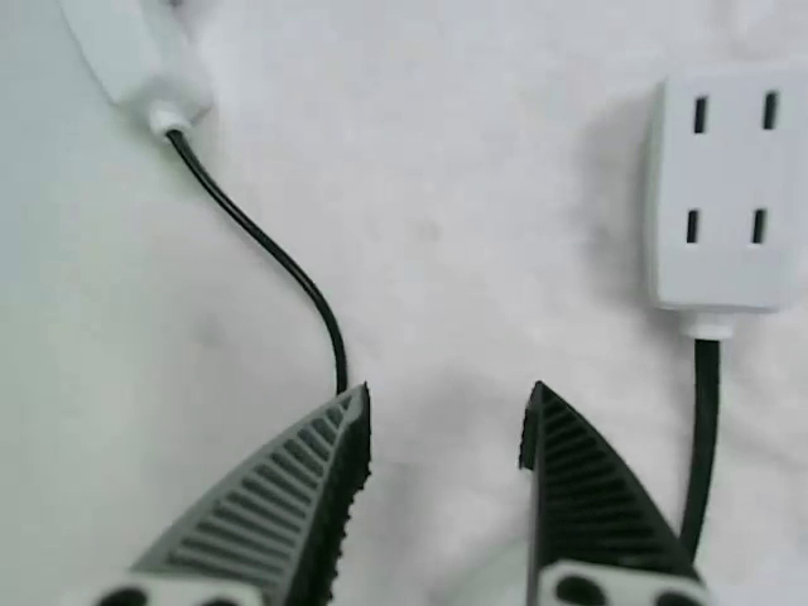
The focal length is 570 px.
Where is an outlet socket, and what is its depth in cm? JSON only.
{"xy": [726, 190], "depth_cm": 12.8}
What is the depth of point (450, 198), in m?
0.15
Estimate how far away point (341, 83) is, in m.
0.16
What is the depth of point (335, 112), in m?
0.16
